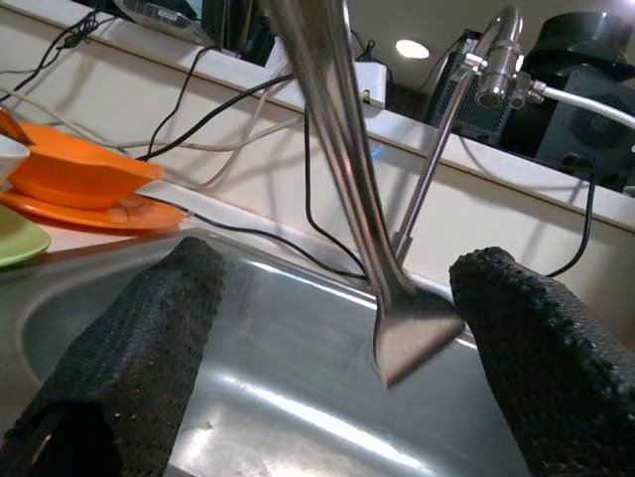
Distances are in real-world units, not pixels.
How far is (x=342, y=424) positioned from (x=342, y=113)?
508 millimetres

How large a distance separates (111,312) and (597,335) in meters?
0.079

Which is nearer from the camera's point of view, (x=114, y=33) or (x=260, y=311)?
(x=260, y=311)

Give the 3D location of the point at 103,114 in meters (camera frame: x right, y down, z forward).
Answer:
(-0.332, -0.187, 0.621)

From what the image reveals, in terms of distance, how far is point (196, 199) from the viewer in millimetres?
615

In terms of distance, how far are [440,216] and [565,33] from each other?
1.309 feet

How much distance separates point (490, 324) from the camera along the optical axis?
0.270 ft

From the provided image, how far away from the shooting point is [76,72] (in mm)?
625

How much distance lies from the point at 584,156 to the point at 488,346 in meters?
0.623

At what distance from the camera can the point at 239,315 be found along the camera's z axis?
50.1cm

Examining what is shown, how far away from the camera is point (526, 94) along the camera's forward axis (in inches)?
12.50

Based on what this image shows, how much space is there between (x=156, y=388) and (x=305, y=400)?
19.06 inches

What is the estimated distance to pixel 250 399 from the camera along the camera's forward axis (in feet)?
1.638

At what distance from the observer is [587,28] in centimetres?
64.7

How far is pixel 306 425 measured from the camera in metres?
0.498

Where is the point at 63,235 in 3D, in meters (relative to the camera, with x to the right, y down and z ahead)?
(-0.223, 0.001, 0.352)

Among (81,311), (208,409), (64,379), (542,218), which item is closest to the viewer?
(64,379)

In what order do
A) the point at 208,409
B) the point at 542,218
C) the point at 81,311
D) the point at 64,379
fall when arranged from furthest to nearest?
the point at 542,218
the point at 208,409
the point at 81,311
the point at 64,379

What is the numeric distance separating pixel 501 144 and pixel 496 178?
4.65 inches

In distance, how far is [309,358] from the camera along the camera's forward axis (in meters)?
0.509

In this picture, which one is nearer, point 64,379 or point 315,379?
point 64,379

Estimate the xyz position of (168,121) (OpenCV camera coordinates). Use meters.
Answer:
(-0.225, -0.171, 0.605)
